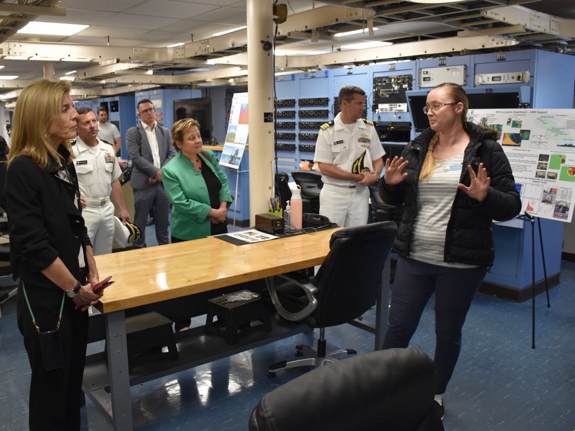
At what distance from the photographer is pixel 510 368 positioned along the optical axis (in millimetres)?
3481

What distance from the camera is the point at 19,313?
2.06 metres

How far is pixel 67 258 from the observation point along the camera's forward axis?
2040 millimetres

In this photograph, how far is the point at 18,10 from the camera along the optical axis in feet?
13.3

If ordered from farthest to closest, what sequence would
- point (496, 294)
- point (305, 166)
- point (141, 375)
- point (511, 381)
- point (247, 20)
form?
point (305, 166) → point (496, 294) → point (247, 20) → point (511, 381) → point (141, 375)

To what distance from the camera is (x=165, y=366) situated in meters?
2.69

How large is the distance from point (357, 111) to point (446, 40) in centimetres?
247

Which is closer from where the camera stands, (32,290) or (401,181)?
(32,290)

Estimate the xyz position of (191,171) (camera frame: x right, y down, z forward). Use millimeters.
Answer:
(-671, -307, 3620)

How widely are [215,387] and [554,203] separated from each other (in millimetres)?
2886

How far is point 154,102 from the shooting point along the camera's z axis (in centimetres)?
1332

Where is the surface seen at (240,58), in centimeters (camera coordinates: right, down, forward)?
(-72, -242, 798)

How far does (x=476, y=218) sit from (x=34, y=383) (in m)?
2.10

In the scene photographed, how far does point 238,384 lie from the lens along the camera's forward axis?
3.24m

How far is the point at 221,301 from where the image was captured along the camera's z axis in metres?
3.03

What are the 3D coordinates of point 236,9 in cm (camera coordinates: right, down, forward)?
(-63, -252, 634)

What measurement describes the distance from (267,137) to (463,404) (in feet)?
7.54

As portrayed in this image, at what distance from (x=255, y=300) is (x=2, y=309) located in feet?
9.34

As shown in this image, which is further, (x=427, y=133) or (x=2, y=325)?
(x=2, y=325)

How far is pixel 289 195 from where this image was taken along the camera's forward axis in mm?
6016

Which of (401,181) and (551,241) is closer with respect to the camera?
(401,181)

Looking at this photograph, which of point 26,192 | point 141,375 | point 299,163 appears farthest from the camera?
point 299,163

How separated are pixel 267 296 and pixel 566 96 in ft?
12.8
